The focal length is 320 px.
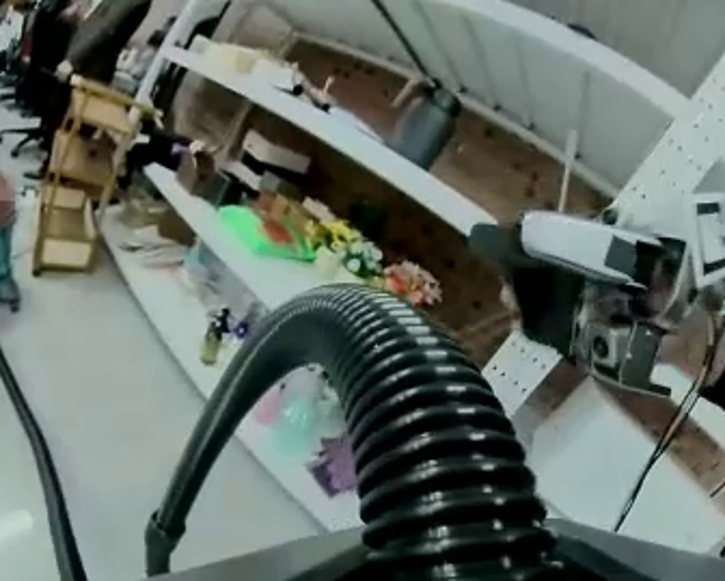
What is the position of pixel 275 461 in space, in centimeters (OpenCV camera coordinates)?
(-29.4, 50.6, 95.5)

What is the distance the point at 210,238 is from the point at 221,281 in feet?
1.61

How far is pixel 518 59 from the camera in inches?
29.06

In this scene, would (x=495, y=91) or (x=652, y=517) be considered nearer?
(x=652, y=517)

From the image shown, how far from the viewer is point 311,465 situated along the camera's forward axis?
0.96 metres

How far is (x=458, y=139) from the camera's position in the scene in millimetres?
1325

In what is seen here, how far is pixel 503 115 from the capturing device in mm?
1170

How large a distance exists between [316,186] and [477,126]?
2.638ft

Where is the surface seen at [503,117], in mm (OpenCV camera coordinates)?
(502, -701, 1172)

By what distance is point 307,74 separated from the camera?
1.81 m

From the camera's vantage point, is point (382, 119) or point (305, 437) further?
point (382, 119)

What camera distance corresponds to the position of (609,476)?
0.47 m

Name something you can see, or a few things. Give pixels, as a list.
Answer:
- hose [432, 504]

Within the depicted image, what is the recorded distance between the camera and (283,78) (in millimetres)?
1134

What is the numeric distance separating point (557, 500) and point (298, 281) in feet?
3.08

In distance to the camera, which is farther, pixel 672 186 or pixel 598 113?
pixel 598 113

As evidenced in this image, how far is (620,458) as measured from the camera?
1.524ft

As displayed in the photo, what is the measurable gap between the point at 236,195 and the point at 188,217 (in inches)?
7.23
